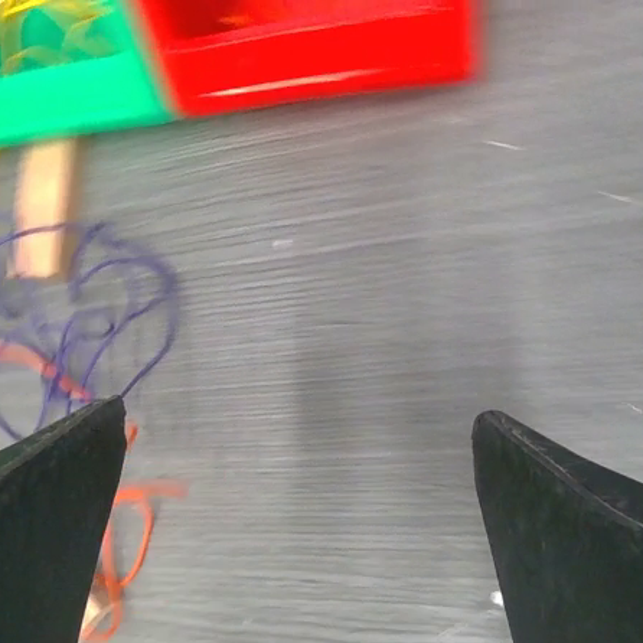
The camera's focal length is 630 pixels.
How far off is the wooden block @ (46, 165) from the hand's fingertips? 21.6 cm
